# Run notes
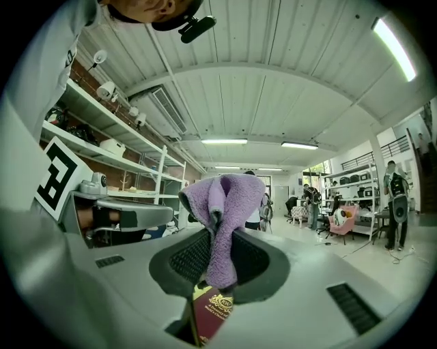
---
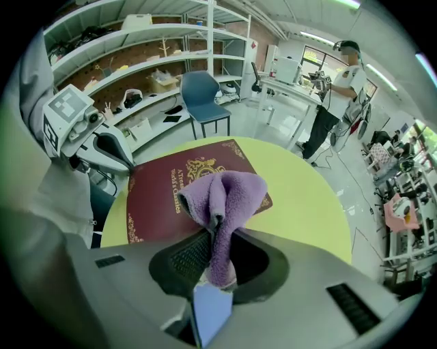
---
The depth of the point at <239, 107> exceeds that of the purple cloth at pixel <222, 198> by 6.4 feet.
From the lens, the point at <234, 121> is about 5.5 feet away.
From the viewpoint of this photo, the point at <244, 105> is 7.0 feet away.
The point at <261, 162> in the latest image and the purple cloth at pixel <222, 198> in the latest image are 0.6 feet apart.
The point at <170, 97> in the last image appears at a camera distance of 4.8 feet.
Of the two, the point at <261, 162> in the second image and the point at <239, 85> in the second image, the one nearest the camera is the point at <261, 162> in the second image.
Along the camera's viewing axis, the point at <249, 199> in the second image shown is 0.3 feet out.
